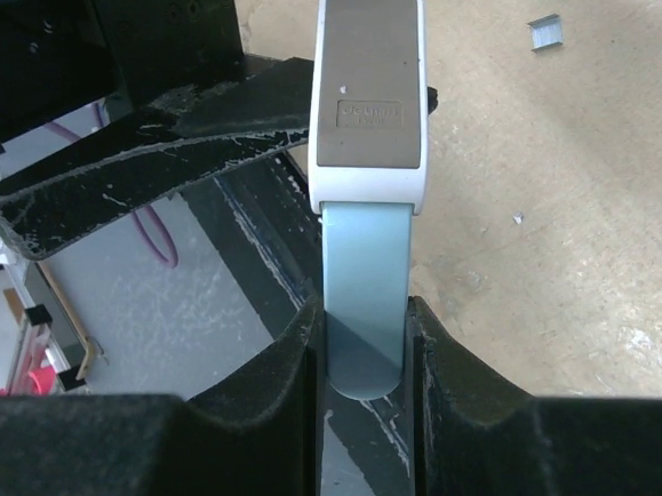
Tell me the distance from the viewpoint to the spot at pixel (550, 298). In meters, please. Reply in plain English.
Looks like 0.248 m.
Tell me the distance from the viewpoint to the spot at pixel (230, 70). In meters, please. Reply in plain English.
Looks like 0.168 m.
Tell me the distance from the viewpoint to the spot at pixel (464, 98). In meters, please. Reply in plain English.
Looks like 0.258 m.
